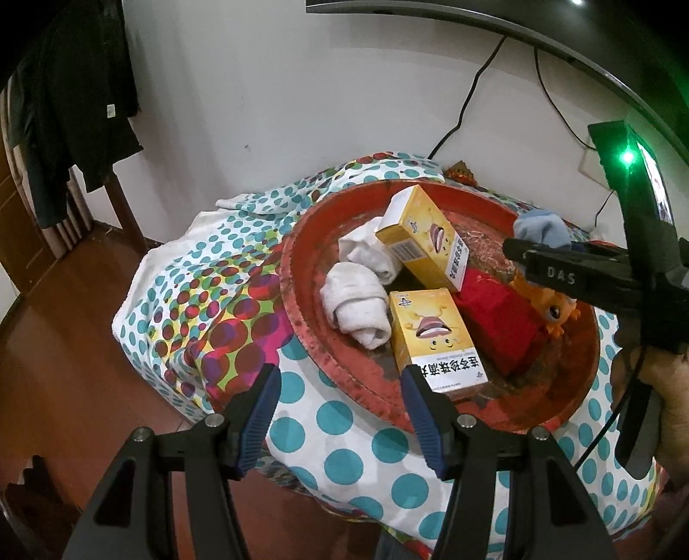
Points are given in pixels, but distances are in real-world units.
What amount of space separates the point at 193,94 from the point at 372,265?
0.731 metres

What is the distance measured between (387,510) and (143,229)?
59.99 inches

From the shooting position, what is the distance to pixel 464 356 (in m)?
0.160

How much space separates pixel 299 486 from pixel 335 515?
24.5 cm

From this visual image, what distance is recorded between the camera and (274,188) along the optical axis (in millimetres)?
599

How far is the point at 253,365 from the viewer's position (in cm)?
18.7

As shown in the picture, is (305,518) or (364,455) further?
(305,518)

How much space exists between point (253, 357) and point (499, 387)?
19.5 centimetres

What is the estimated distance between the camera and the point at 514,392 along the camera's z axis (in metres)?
0.170

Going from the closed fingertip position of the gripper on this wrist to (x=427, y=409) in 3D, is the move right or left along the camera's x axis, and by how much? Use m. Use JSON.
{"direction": "right", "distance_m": 0.030}

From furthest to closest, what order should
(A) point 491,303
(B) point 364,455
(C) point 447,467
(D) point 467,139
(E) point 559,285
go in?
1. (D) point 467,139
2. (A) point 491,303
3. (B) point 364,455
4. (E) point 559,285
5. (C) point 447,467

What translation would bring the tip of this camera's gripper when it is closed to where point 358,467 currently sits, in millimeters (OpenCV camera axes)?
(11, 72, 11)

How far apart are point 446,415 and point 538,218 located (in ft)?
0.589

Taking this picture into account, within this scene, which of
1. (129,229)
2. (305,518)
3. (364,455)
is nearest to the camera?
(364,455)

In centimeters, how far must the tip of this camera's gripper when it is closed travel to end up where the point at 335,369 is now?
1.9

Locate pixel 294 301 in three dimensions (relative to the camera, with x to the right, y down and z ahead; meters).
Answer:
(-0.031, 0.003, 0.180)

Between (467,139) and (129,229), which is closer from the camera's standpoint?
(467,139)

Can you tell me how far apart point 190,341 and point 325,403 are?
0.827 ft

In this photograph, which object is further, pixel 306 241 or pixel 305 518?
pixel 305 518

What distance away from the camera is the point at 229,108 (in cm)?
49.3

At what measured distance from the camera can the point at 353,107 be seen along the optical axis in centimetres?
41.4

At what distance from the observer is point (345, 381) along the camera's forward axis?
0.143m

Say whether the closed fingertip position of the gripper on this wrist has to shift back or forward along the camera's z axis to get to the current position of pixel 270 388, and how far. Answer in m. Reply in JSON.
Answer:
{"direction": "back", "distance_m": 0.030}

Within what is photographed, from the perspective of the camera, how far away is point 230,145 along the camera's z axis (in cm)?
57.6

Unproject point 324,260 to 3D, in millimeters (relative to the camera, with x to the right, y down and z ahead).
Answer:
(-17, -38, 266)

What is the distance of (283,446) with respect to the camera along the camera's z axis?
0.496 feet

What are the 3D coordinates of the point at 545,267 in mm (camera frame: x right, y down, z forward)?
(121, -18, 121)
